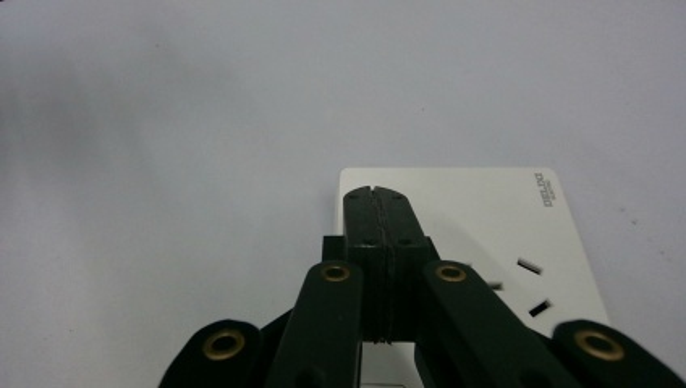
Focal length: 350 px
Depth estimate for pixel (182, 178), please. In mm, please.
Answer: 175 mm
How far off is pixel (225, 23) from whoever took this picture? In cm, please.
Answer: 24.7 cm
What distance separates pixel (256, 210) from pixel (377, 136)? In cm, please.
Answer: 7.2 cm
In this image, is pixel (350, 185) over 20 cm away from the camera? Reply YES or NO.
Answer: NO
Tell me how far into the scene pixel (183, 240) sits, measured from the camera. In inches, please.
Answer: 6.2 in
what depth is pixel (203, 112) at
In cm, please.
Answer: 19.9 cm
